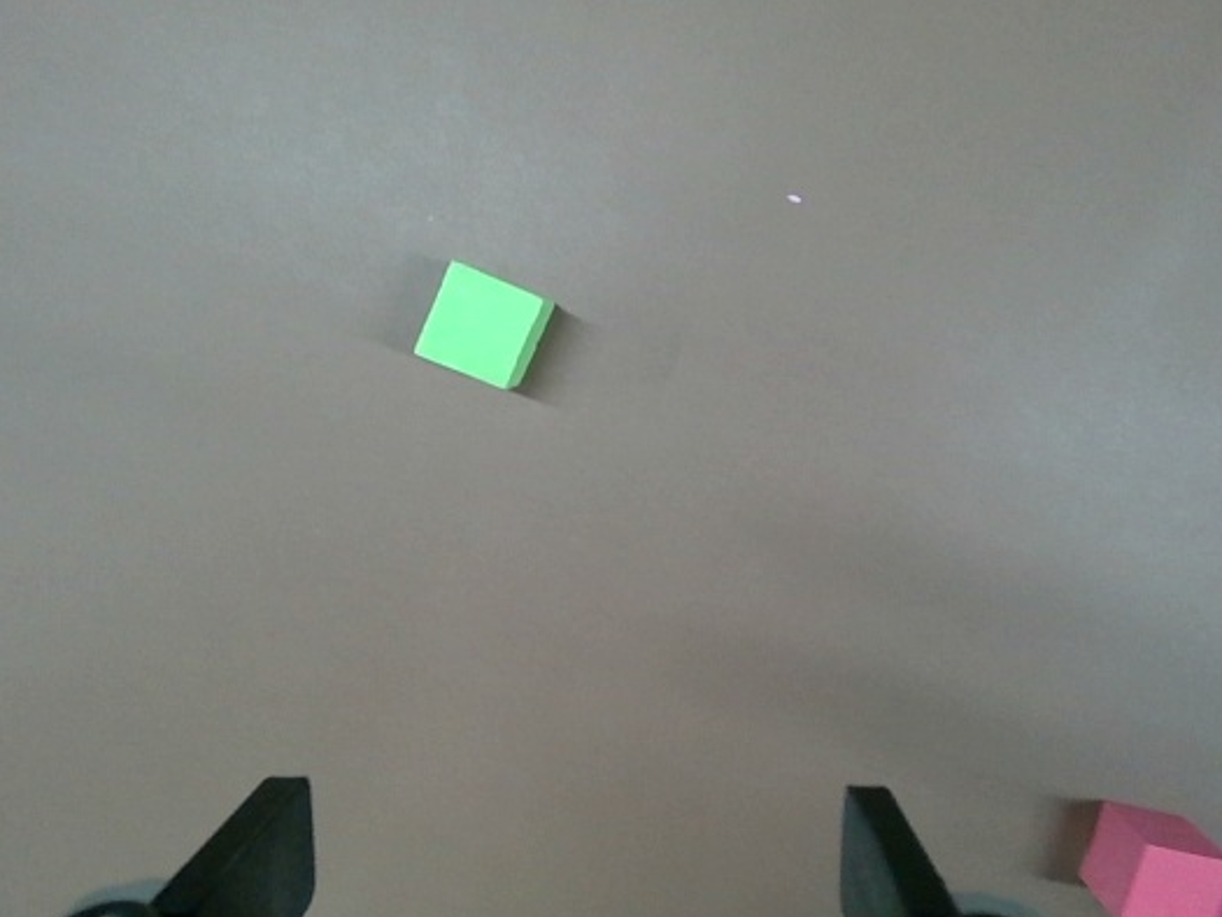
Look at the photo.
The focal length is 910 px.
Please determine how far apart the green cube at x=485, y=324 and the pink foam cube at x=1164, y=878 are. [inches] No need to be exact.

Approximately 22 inches

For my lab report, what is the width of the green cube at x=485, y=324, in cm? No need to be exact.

Approximately 6 centimetres

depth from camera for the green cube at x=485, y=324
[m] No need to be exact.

Approximately 0.54 metres

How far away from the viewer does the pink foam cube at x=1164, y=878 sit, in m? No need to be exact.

Approximately 0.57 metres

